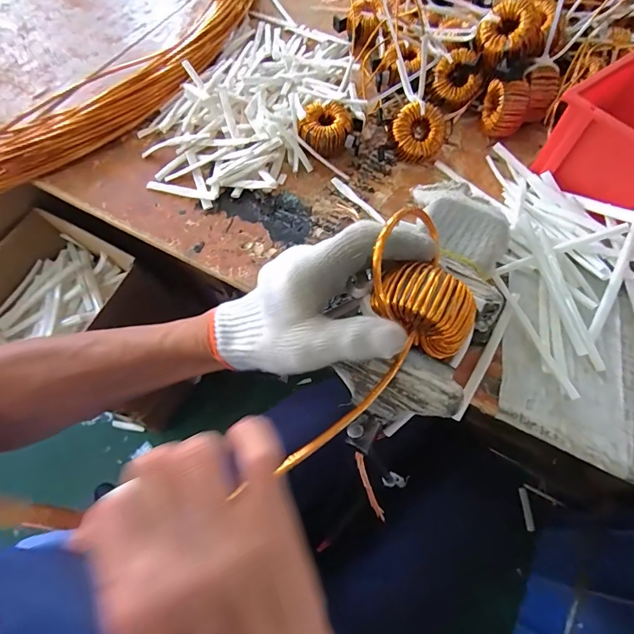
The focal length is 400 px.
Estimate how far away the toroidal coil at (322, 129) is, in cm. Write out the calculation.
Opposite edges: (325, 102), (325, 158)
Real span ≈ 7.6 cm
Span in pixels = 158 - 102 = 56 px
Distance from the camera = focal length * real span / span in pixels = 400 * 7.6 / 56 = 54.3 cm
